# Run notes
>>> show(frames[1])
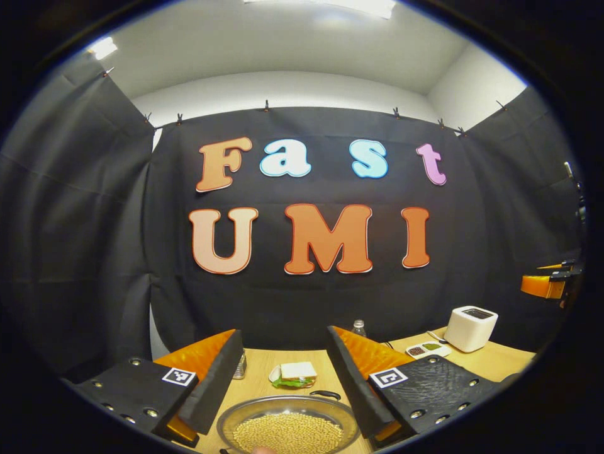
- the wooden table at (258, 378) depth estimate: 46 cm
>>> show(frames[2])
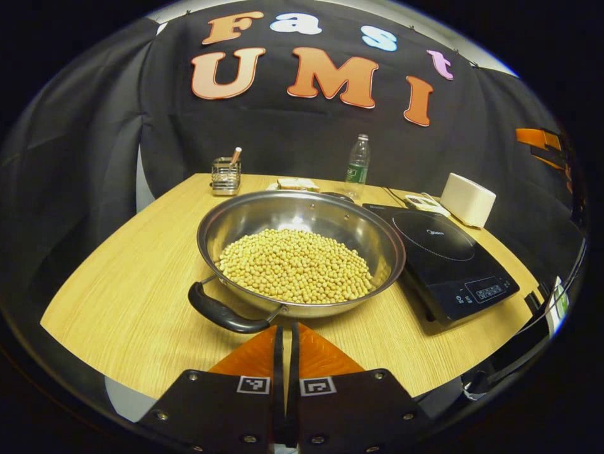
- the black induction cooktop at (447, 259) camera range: 29 cm
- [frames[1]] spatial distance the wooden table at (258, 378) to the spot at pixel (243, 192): 80 cm
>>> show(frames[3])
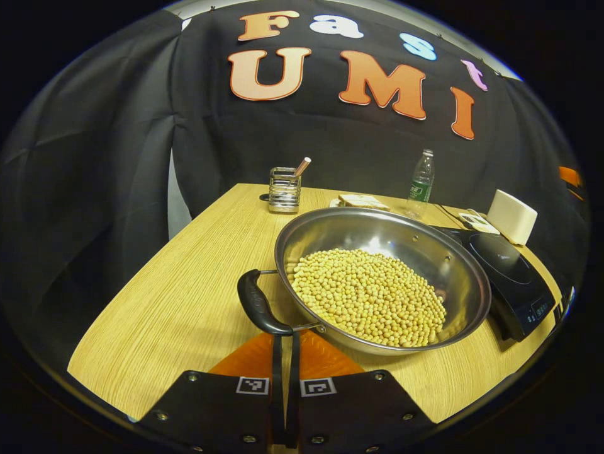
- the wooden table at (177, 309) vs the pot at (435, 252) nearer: the wooden table
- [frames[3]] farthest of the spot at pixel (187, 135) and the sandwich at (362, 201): the spot at pixel (187, 135)
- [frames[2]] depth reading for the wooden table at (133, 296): 19 cm
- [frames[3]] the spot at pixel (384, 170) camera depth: 72 cm
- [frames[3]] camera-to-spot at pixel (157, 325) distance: 16 cm
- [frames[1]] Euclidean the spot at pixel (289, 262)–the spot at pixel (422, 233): 60 cm
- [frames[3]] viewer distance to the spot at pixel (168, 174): 63 cm
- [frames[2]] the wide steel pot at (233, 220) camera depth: 31 cm
